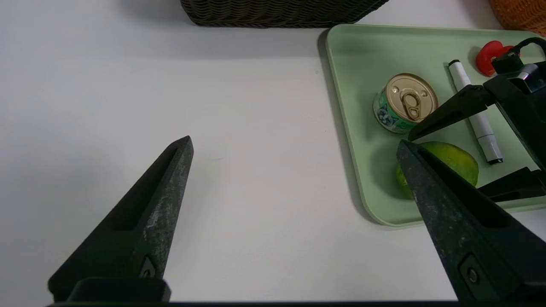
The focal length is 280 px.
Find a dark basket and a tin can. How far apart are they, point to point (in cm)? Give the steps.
Dark basket: pixel (216, 13), depth ≈ 31.6 cm
Tin can: pixel (406, 100), depth ≈ 31.4 cm
Gap across the image ≈ 24.1 cm
Depth gap = 31.6 − 31.4 = 0.2 cm
Straight-line distance = √(gap across the image² + depth gap²) = √(24.1² + 0.2²) = 24.1 cm
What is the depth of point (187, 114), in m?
0.30
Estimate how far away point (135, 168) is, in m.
0.27
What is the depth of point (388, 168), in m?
0.32
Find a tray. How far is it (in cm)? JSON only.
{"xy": [374, 51], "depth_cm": 37.7}
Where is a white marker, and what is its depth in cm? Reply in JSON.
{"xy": [492, 158], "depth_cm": 33.5}
